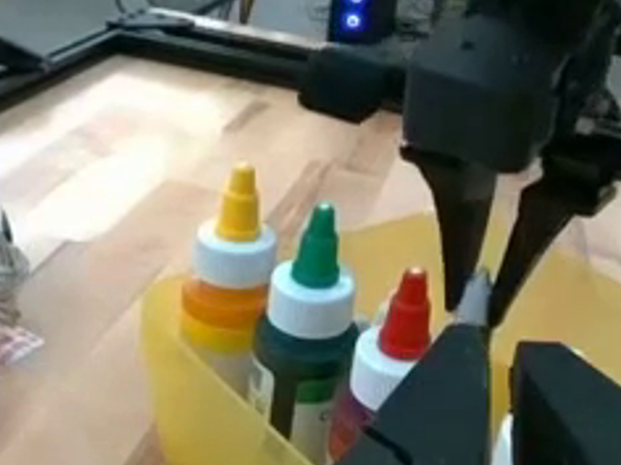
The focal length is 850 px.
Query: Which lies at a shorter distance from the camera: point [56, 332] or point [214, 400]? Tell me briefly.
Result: Point [214, 400] is nearer.
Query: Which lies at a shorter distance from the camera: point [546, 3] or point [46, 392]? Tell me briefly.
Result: Point [546, 3] is nearer.
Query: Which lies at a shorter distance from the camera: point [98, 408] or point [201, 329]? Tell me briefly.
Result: Point [201, 329] is nearer.
